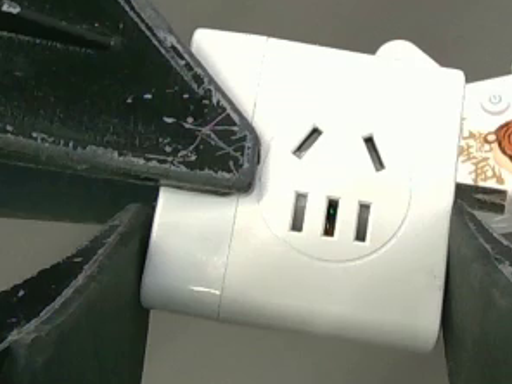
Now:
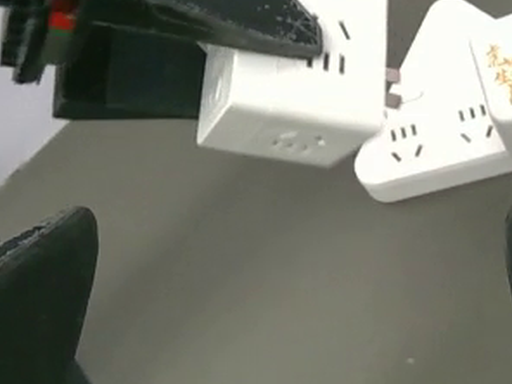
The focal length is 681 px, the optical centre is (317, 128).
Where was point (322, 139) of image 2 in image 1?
moved
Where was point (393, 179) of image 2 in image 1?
hidden
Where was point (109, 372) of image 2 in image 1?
out of view
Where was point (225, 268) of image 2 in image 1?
hidden
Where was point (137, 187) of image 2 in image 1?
hidden
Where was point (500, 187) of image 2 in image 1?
hidden
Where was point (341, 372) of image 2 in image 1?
out of view
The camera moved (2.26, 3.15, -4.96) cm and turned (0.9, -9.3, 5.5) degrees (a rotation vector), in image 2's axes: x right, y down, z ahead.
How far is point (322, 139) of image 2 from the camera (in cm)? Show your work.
Match in image 1: it moved, so can't triangulate
Estimated depth ≈ 26.6 cm
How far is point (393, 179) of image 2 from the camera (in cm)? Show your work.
Match in image 1: hidden, so can't triangulate
Estimated depth ≈ 39.9 cm
